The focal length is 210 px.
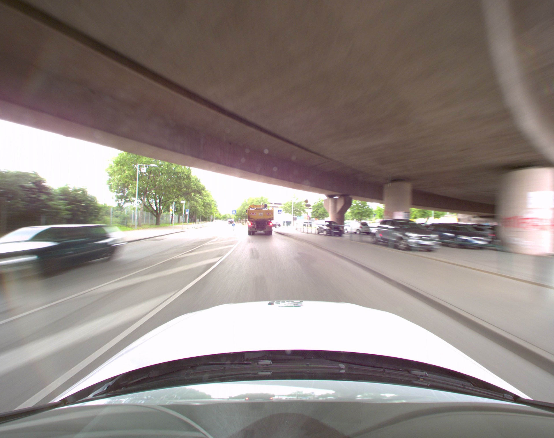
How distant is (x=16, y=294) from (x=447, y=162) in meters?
18.1

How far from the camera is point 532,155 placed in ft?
33.2

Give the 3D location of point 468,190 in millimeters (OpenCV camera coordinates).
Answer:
(17993, -2656, 19650)

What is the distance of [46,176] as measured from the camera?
55.4 ft

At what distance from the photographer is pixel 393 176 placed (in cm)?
1695

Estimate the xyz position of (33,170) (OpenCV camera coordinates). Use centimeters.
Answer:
(-1812, -361, 1653)

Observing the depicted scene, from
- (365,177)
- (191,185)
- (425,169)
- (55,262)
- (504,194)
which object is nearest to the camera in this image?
(55,262)

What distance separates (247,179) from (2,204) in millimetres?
16692

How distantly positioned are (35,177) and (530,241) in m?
31.2

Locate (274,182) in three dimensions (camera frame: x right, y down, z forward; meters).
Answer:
(-0.29, -3.77, 22.27)

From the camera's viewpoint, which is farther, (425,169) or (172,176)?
(172,176)

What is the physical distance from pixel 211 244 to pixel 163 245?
2.89m

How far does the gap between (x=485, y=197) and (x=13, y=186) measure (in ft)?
134

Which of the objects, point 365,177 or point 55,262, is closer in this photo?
point 55,262

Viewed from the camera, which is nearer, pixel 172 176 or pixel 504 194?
pixel 504 194

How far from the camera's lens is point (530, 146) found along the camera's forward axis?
30.1 feet

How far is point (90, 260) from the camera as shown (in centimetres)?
742

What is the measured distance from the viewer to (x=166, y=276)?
19.8 feet

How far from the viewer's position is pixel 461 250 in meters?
11.1

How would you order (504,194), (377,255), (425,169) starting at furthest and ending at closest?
1. (425,169)
2. (504,194)
3. (377,255)

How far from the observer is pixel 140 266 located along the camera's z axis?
24.1 feet

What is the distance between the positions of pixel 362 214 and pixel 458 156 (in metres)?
36.4

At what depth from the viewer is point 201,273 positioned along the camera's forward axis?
6.32 m
